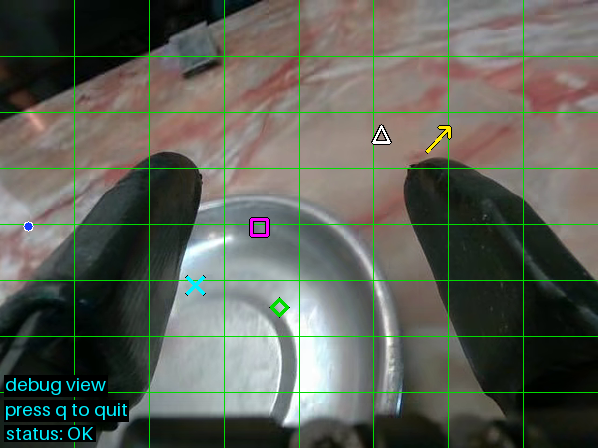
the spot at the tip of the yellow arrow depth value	25.6 centimeters
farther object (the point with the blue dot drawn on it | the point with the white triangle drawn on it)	the point with the blue dot drawn on it
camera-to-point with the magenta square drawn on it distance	20.8 centimeters
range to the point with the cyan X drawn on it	20.9 centimeters
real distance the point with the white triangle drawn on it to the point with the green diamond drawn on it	15.6 centimeters
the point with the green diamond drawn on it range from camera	18.4 centimeters
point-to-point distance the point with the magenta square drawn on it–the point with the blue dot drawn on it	29.2 centimeters
